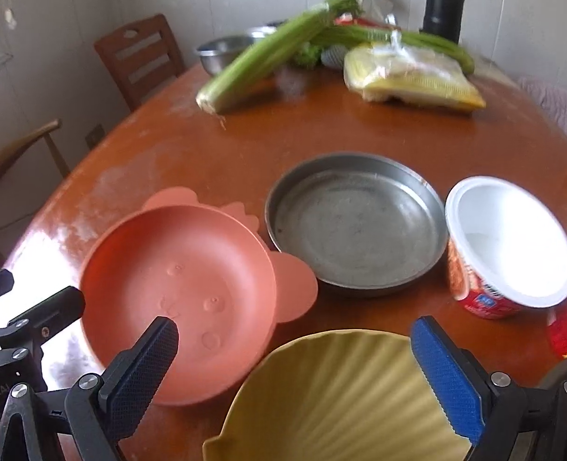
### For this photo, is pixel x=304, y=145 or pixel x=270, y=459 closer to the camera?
pixel x=270, y=459

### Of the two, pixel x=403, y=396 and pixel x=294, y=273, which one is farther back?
pixel x=294, y=273

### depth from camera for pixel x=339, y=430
roughly 12.3 cm

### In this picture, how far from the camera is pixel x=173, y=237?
roughly 21.0 cm

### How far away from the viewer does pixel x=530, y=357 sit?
roughly 13.1 cm

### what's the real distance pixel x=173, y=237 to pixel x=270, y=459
roughly 16.6 cm

